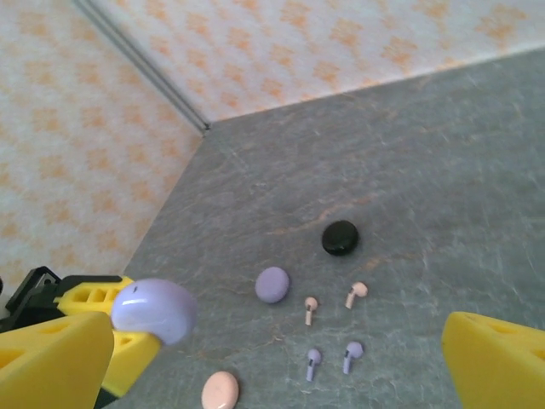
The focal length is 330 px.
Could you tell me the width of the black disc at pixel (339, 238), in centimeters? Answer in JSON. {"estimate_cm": 4.8}
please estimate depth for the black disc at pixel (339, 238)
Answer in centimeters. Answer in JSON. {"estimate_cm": 42.6}
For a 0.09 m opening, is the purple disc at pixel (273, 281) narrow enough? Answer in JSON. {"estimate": true}
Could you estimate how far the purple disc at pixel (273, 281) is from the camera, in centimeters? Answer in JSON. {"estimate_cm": 44.4}
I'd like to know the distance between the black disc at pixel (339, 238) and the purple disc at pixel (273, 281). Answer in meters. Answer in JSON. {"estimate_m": 0.105}
